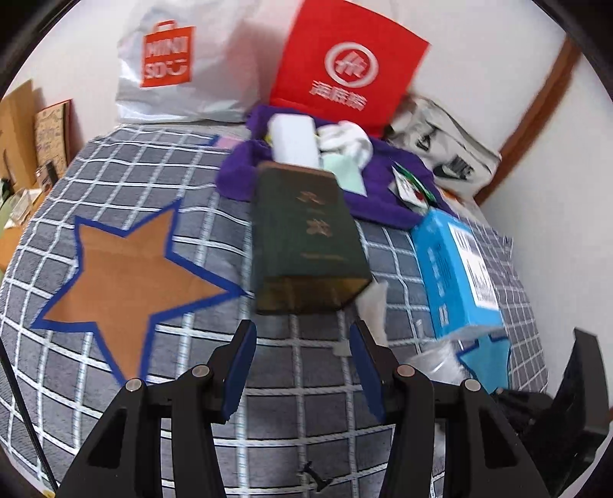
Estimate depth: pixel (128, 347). That's 13.0 cm.
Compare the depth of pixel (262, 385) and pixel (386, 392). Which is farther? Pixel (262, 385) is the more distant one.
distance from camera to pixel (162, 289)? Pixel (162, 289) sits about 16.2 cm away.
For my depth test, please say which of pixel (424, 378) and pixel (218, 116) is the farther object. I'd go with pixel (218, 116).
